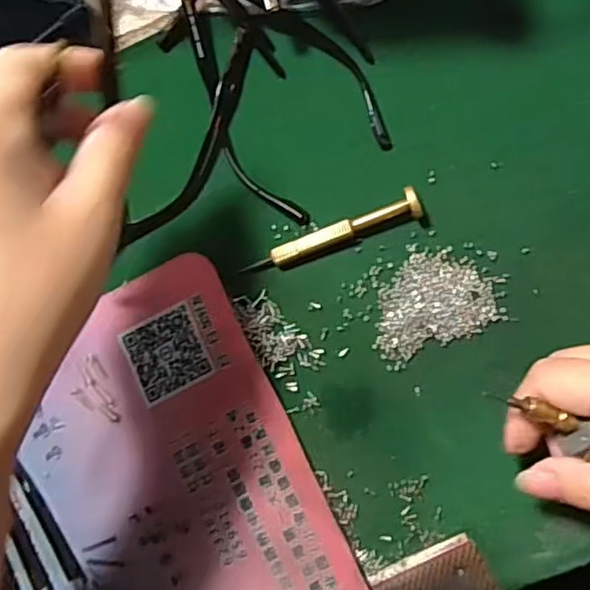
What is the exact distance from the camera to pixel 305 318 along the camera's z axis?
305mm

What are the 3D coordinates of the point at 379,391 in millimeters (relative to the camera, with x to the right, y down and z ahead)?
(41, 45, 299)

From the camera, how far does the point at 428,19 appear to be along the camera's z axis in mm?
293

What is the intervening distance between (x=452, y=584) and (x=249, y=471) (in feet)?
0.34

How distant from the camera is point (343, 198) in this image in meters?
0.30

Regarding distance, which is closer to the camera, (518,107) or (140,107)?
(140,107)

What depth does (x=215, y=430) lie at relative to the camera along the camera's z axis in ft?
1.01

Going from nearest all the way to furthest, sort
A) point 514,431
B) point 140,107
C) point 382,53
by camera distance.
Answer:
point 140,107 < point 514,431 < point 382,53

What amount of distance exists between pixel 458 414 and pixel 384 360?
0.139 feet

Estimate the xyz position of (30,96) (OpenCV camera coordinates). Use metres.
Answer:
(-0.083, -0.063, 0.198)

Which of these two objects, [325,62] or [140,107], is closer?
[140,107]

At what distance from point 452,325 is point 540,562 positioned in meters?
0.11

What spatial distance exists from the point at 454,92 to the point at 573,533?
21.0 centimetres

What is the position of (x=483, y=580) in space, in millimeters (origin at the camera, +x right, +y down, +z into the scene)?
(85, 127, 288)

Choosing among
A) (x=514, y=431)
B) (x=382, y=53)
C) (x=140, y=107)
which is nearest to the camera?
(x=140, y=107)

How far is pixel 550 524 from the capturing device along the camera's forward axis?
285 mm

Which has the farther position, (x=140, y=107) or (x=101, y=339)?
(x=101, y=339)

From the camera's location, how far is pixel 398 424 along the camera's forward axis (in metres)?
0.30

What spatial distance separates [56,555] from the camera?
31.6 cm

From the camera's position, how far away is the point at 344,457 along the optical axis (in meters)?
0.30

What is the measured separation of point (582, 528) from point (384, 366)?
112 mm

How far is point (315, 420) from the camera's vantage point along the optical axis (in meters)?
0.30

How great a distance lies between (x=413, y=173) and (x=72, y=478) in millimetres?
222
